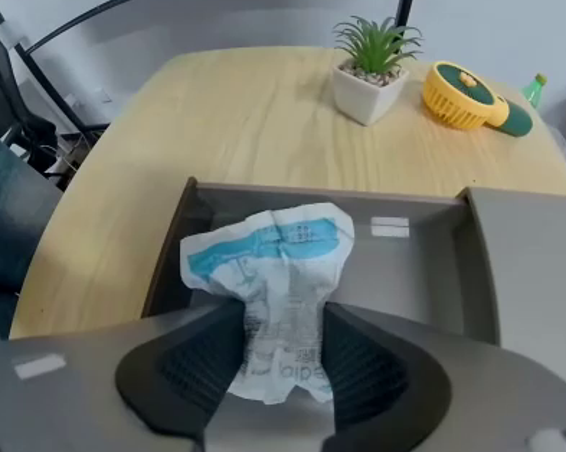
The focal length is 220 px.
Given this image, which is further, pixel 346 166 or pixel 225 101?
pixel 225 101

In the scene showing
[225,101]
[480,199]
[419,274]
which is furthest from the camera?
[225,101]

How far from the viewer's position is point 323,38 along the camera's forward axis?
1.951 ft

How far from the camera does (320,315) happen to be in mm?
105

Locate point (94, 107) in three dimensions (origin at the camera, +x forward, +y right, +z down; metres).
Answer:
(0.984, -1.180, -0.704)

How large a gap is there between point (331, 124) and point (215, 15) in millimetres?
790

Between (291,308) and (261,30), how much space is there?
88.3 centimetres

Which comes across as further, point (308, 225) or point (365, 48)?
point (365, 48)

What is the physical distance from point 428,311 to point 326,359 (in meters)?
0.07

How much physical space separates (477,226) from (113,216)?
0.862 feet

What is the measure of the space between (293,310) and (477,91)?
0.26 meters

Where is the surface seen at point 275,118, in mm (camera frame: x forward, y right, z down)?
(199, -7, -105)

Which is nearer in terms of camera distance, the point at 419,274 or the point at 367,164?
the point at 419,274

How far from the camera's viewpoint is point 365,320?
8.0 cm

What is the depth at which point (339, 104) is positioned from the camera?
7.30 inches

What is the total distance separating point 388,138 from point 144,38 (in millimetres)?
1061

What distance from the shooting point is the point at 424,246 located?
13.1cm

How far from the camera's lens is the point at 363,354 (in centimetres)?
7.2

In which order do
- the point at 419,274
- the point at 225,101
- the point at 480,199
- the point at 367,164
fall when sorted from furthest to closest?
the point at 225,101 → the point at 367,164 → the point at 419,274 → the point at 480,199

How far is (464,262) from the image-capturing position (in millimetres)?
111

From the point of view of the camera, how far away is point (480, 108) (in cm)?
14.2

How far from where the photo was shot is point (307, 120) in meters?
0.20

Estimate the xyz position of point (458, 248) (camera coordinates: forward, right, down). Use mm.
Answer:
(118, 112, 17)
